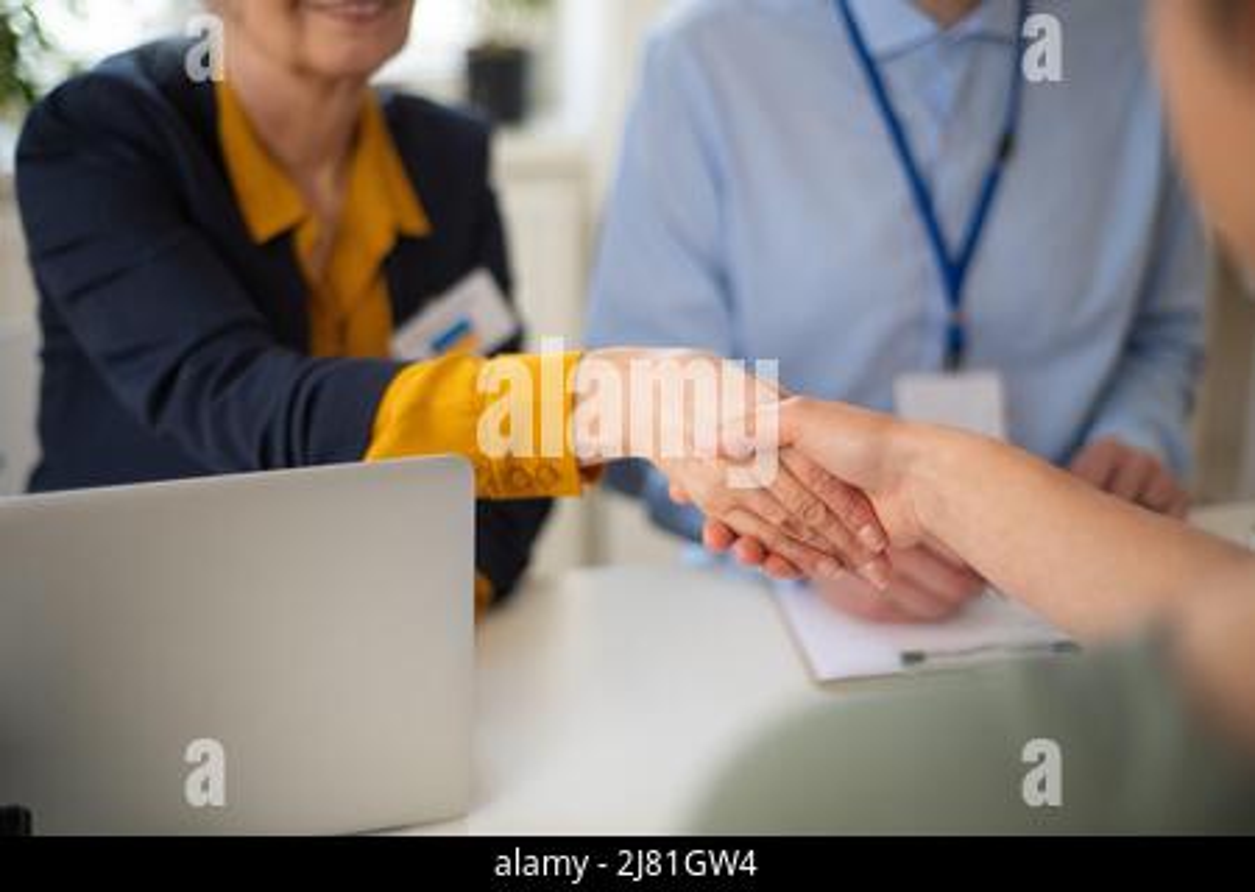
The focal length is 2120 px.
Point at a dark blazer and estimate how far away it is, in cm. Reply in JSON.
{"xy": [213, 294], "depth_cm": 123.0}
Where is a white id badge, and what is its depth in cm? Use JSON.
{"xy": [458, 321], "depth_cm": 138.4}
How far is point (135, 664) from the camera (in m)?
1.040
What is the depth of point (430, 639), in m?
1.083
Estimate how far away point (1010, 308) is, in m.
1.442
